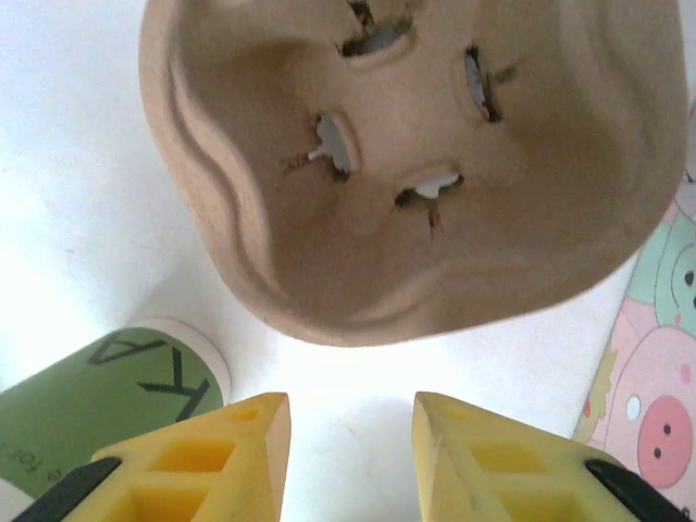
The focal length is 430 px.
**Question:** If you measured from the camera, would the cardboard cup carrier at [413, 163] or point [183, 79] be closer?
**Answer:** Point [183, 79].

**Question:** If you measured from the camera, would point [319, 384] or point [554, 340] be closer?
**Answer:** Point [554, 340].

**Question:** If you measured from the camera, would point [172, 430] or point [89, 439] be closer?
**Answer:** Point [172, 430].

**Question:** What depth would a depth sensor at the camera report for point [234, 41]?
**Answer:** 9.8 cm.

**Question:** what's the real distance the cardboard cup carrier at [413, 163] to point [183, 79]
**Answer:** 6.6 cm.

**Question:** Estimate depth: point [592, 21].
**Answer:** 8.0 cm.

